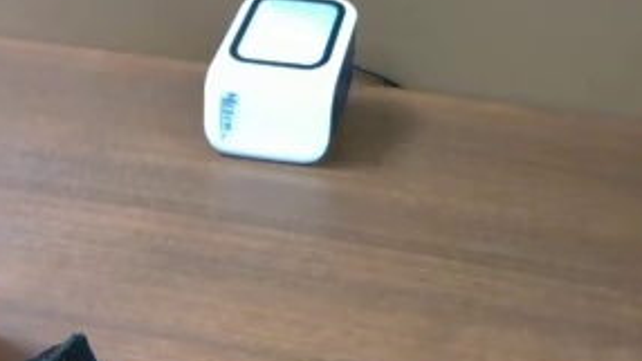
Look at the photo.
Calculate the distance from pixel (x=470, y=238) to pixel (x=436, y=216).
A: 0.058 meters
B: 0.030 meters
B

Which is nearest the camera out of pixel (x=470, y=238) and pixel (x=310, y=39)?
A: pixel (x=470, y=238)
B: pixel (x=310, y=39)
A

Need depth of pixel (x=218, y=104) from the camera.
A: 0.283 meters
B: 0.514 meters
B

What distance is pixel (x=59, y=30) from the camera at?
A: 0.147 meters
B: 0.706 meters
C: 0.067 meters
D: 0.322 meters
B

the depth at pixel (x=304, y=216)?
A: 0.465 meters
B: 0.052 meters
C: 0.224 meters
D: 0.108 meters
A

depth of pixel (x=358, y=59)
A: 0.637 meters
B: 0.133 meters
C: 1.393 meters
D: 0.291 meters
A

